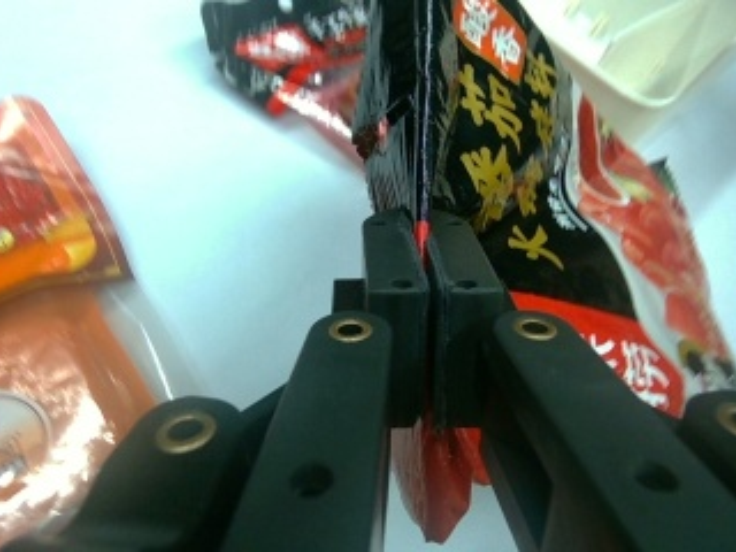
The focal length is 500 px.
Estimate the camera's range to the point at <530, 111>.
15.1 centimetres

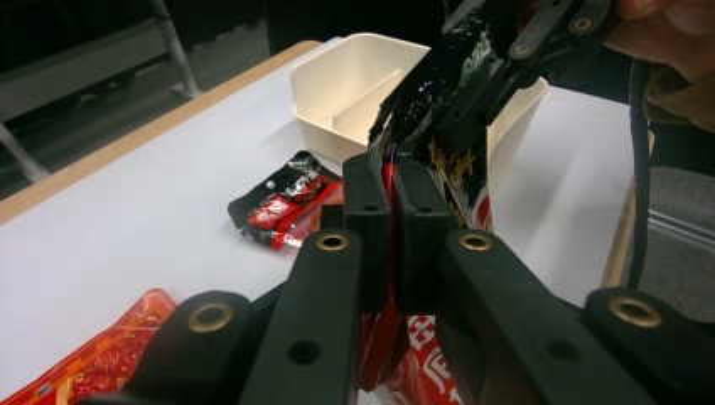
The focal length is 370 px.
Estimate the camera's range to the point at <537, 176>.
38.8 centimetres

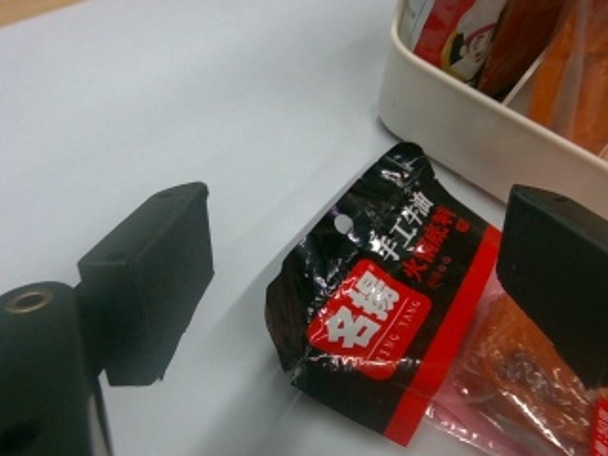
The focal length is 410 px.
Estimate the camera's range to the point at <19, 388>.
5.5 centimetres

